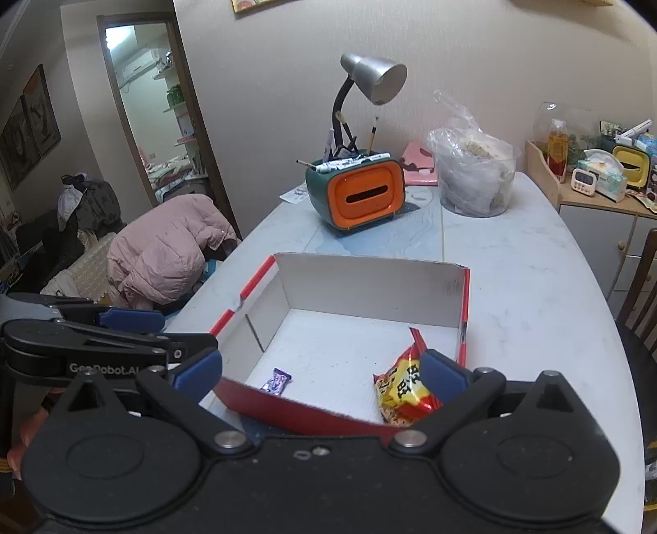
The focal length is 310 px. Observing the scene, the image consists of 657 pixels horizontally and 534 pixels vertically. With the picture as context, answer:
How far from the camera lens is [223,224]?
45.12 inches

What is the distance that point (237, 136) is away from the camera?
1.136 m

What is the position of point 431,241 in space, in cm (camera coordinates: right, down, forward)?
(21.8, -7.7, 58.5)

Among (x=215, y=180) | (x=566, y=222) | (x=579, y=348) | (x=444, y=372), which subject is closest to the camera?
(x=444, y=372)

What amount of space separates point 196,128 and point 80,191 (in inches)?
50.73

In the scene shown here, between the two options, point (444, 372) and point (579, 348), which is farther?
point (579, 348)

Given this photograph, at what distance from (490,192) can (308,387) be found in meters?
0.552

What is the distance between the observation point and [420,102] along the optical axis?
0.848 meters

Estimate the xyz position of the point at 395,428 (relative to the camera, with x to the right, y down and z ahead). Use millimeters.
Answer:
(56, 115, 213)

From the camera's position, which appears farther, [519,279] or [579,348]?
[519,279]

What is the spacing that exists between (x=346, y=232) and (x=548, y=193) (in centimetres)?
57.6

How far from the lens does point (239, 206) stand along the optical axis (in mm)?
1361

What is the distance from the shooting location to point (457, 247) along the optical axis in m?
0.554

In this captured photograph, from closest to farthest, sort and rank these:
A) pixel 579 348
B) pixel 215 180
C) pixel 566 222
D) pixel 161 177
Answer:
pixel 579 348 → pixel 566 222 → pixel 215 180 → pixel 161 177

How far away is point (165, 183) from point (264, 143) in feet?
8.560

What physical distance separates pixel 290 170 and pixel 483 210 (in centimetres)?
78.7

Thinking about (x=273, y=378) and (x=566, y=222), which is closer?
(x=273, y=378)

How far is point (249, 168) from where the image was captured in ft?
3.987

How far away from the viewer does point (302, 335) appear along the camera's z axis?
454 mm

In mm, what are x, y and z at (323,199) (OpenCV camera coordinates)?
(1, -165, 616)

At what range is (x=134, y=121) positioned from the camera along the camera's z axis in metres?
2.894

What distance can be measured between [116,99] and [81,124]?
0.336 metres

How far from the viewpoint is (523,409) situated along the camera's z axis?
0.197 feet
